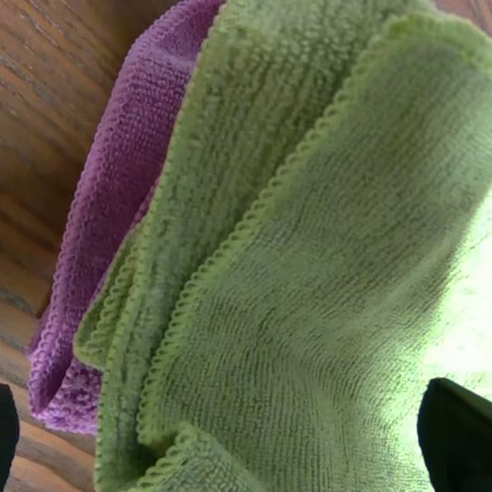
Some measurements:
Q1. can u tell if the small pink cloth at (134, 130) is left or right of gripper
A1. Left

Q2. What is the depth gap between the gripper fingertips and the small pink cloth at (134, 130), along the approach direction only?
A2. 5.0 cm

